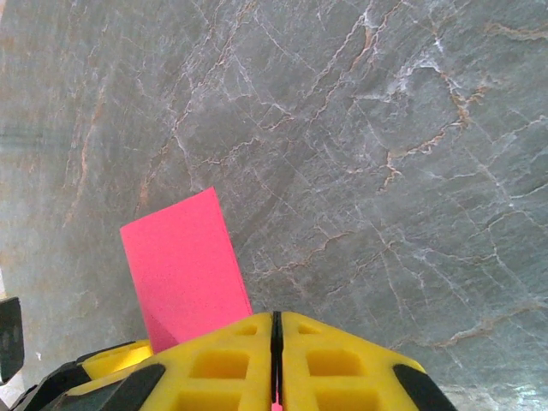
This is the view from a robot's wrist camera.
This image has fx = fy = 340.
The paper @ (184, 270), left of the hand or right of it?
left

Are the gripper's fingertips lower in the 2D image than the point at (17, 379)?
no

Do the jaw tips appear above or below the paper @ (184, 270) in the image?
below

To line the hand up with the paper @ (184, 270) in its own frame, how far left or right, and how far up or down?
2 inches to the left and 3 inches down

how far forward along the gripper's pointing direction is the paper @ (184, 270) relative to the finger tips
4 inches

